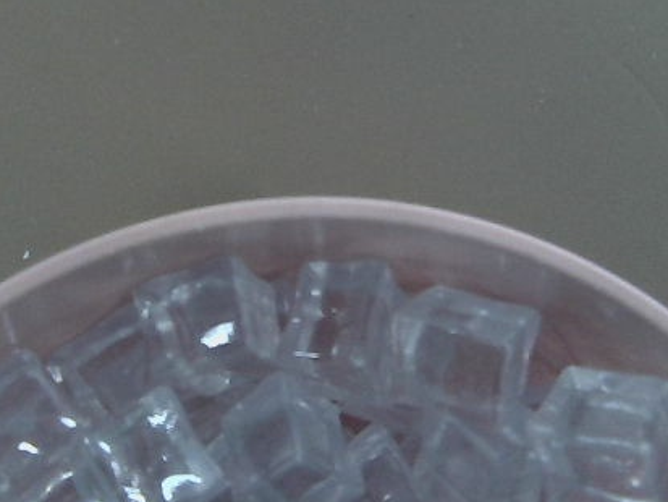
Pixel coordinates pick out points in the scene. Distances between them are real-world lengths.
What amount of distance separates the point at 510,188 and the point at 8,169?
0.485 feet

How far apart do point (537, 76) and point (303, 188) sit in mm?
80

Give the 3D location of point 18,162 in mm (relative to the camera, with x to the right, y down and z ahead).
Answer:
(-92, -26, 215)

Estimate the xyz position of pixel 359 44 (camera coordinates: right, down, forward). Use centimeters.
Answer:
(0.8, -6.2, 22.5)

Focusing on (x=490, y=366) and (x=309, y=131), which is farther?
(x=309, y=131)

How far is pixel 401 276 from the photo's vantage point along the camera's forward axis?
154 millimetres

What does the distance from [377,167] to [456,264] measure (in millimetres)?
70

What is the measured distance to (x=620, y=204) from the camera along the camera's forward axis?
23.0cm

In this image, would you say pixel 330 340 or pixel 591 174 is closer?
pixel 330 340

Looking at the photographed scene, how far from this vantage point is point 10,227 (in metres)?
0.214

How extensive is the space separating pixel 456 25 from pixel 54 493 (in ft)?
0.552

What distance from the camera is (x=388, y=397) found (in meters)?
0.154

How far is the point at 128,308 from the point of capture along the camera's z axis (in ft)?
0.484

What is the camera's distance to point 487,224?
0.223m

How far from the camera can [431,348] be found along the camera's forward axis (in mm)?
151

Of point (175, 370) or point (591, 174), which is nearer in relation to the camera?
point (175, 370)

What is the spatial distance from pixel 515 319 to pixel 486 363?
0.034 ft

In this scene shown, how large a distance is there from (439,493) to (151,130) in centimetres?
12.8

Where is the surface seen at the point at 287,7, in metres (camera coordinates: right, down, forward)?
(-0.014, -0.074, 0.223)

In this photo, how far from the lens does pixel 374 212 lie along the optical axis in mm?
215

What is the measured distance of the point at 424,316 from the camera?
0.499ft
